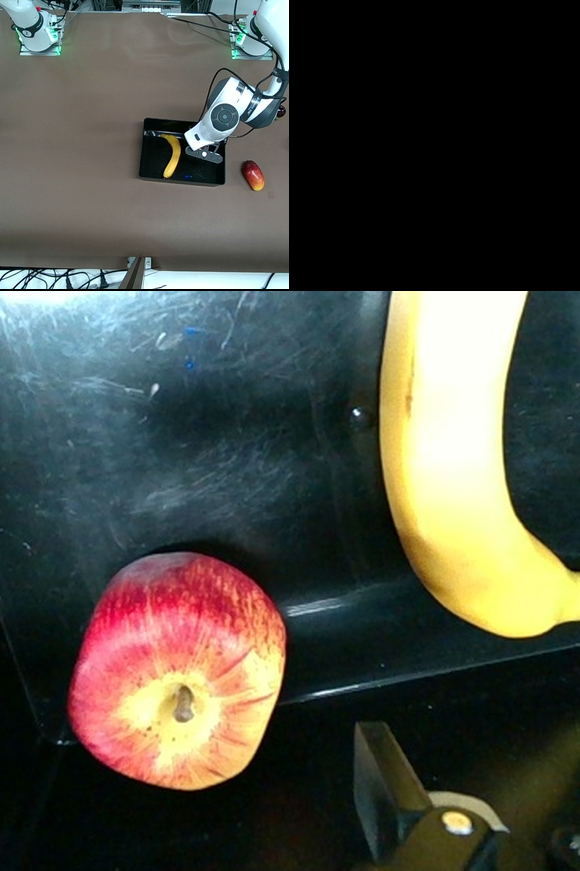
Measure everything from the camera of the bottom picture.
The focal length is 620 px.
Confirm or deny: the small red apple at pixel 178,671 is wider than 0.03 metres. Yes.
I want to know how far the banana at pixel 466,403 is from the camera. 0.184 metres.
